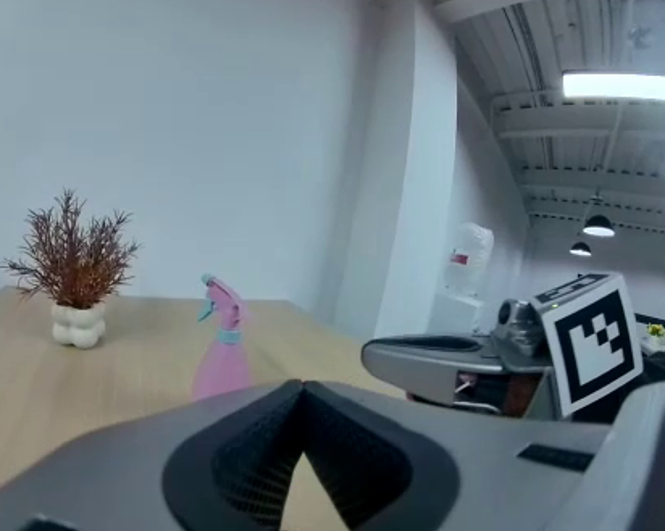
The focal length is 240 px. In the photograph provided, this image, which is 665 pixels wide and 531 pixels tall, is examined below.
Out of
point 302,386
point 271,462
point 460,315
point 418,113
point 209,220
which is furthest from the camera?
point 460,315

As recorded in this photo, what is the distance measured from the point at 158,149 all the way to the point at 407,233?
1180 mm

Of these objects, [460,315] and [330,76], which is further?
[460,315]

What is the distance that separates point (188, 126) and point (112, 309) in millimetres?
642

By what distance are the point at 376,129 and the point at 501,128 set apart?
7.407ft

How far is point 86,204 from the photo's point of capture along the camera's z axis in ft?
1.677

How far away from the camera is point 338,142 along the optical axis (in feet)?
3.756

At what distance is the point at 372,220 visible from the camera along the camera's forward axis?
128.7 cm

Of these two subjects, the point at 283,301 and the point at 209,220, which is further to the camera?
the point at 283,301

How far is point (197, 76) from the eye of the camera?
0.646 metres

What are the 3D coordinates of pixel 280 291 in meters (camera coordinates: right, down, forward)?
(-0.233, 0.117, 1.064)

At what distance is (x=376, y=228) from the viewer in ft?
4.190

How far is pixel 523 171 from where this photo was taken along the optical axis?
10.617 ft

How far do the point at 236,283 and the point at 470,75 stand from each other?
9.207ft

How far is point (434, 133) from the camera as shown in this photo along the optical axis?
4.372ft

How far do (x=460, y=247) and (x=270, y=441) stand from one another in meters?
1.881

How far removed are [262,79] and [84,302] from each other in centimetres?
98.3

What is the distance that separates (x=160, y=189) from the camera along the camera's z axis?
660mm

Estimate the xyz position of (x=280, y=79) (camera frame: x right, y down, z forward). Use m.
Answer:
(-0.204, -0.790, 0.862)

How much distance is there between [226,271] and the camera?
876mm

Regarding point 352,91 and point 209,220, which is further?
point 352,91

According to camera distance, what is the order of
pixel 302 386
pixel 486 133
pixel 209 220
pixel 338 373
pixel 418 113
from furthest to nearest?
pixel 486 133, pixel 418 113, pixel 209 220, pixel 338 373, pixel 302 386

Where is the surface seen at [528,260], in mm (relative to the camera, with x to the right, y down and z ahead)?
(3573, -71, 3889)
